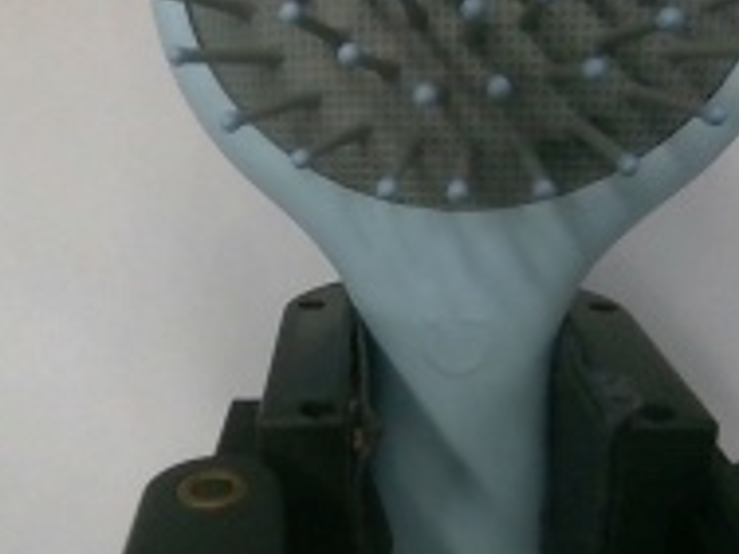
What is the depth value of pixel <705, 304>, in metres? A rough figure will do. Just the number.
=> 0.17
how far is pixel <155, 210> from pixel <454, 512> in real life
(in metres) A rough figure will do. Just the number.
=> 0.11
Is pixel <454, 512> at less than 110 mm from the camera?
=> Yes
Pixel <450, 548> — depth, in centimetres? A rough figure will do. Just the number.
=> 9
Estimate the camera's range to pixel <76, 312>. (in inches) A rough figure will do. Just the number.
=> 7
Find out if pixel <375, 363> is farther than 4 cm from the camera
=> Yes
